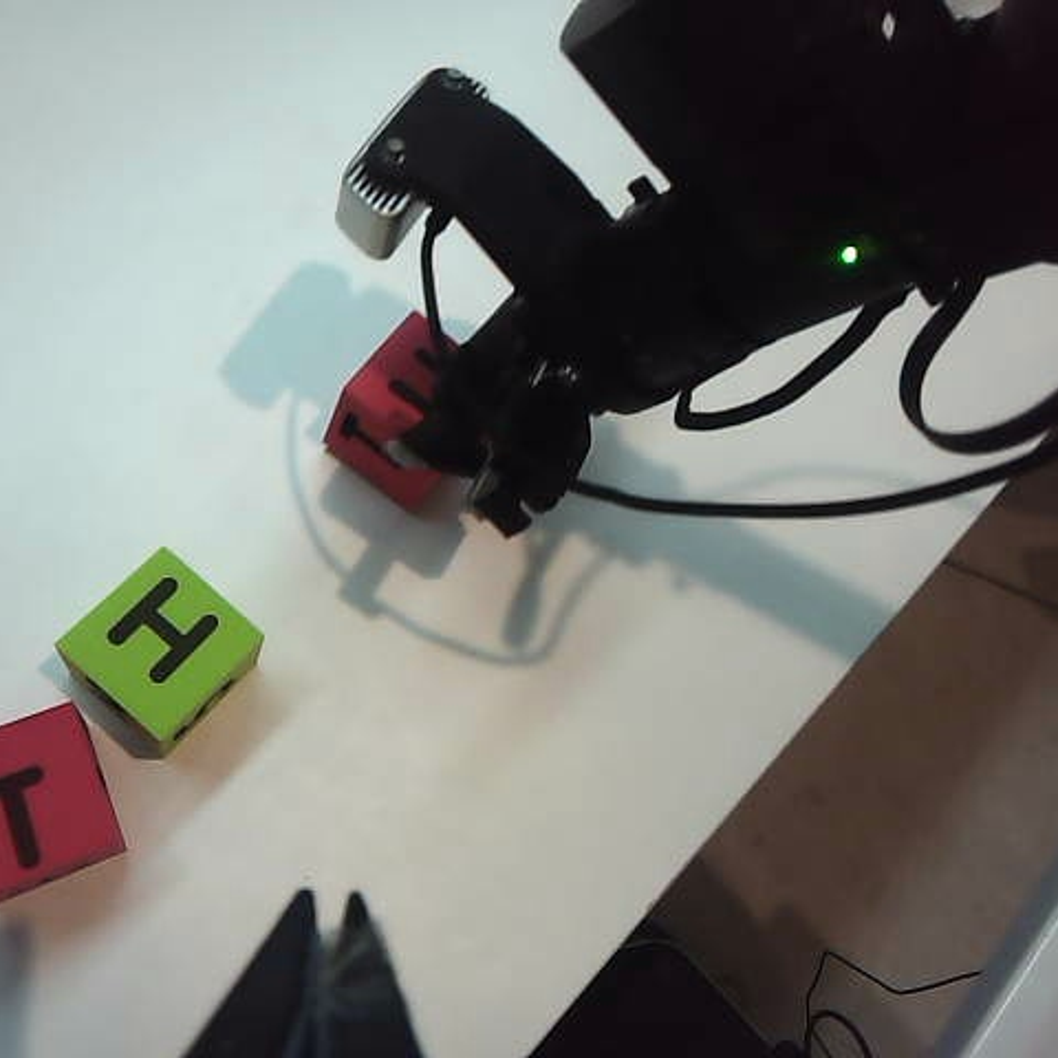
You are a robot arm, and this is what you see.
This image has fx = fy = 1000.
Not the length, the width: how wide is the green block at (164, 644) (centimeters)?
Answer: 5.2 centimeters
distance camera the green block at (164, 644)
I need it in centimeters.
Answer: 35.5 centimeters
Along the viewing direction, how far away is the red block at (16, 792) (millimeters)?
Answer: 328 millimeters
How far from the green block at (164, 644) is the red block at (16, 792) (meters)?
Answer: 0.067 meters
